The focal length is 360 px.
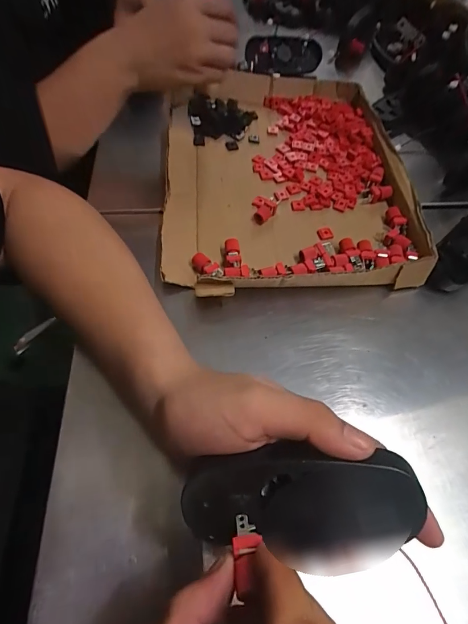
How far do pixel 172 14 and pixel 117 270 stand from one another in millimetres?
303

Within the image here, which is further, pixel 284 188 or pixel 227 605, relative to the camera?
pixel 284 188

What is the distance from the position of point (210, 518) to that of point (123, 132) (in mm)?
647

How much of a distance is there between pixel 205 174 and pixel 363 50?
0.458 m

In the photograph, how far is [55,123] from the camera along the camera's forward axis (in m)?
0.427

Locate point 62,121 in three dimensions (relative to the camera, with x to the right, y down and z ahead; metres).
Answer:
(-0.203, -0.225, 0.432)

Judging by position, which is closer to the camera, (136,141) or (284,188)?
(284,188)

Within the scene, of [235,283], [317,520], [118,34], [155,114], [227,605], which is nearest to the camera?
[227,605]

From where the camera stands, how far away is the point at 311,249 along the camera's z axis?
0.350m

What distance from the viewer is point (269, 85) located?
512mm

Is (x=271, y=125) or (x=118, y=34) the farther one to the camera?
(x=271, y=125)

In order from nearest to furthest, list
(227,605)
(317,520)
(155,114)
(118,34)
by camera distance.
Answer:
(227,605) < (317,520) < (118,34) < (155,114)

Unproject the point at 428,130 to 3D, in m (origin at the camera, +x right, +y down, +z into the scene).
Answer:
(0.270, -0.253, 0.507)

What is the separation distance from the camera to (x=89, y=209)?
31.4cm

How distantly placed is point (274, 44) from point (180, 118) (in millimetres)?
229

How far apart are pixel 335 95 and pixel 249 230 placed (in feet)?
0.857

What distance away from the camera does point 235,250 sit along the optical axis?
0.351 metres

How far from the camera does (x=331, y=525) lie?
177 millimetres

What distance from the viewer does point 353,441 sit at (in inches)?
6.57

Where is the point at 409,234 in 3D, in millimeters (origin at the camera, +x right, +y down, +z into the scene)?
(177, -78, 368)

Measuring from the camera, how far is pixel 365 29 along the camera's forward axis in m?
0.620

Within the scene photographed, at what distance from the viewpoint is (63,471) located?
259 mm

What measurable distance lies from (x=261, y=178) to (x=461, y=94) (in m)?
0.293
